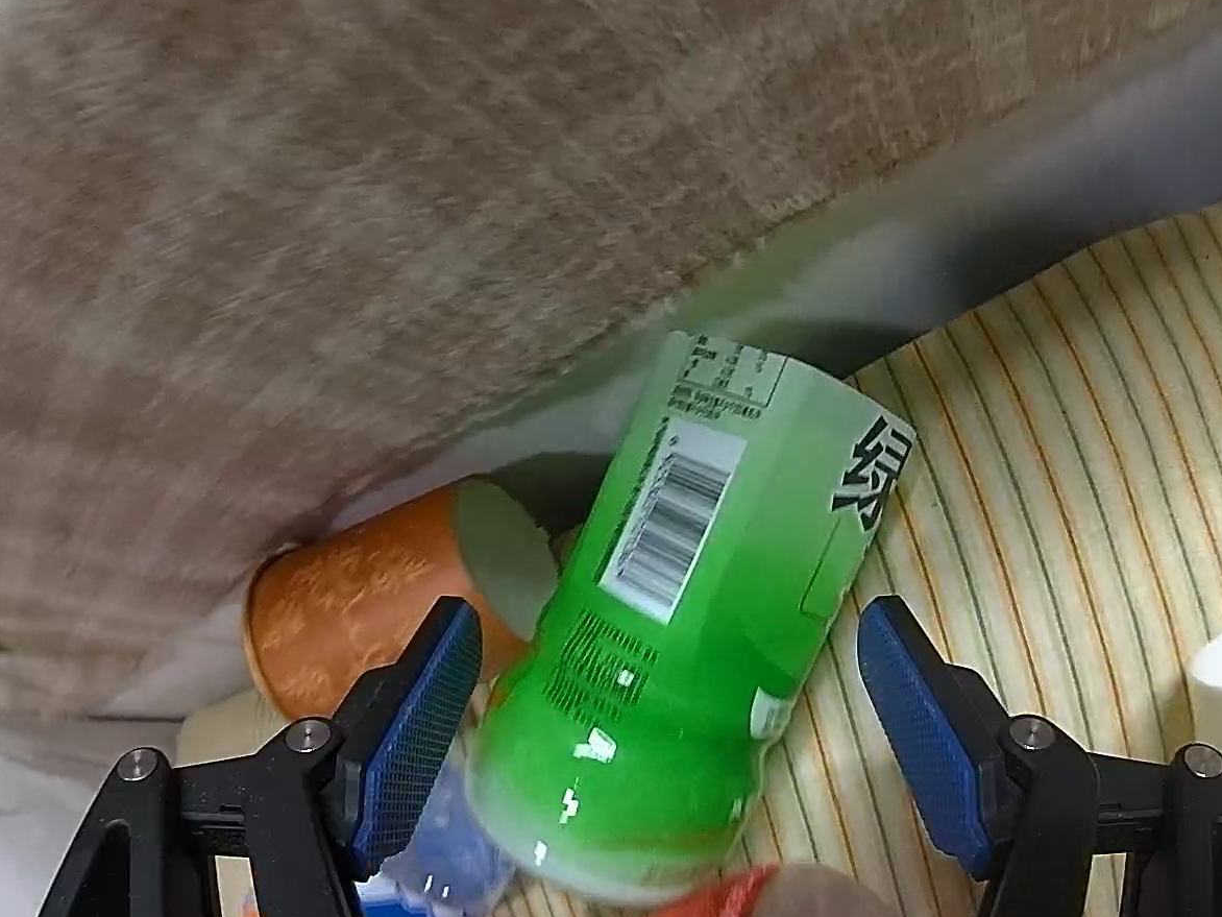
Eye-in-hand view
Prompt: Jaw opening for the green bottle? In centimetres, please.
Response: 5.7

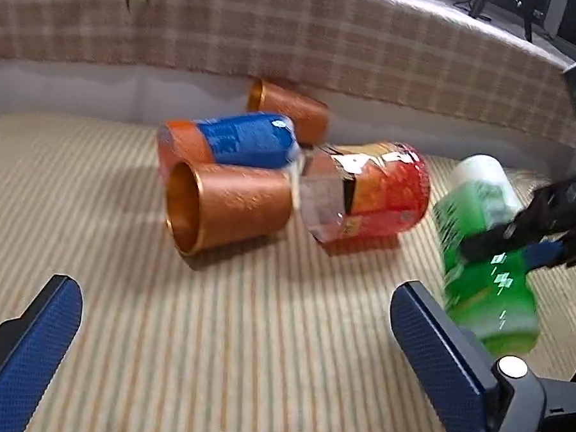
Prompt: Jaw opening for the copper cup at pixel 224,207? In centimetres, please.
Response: 5.7

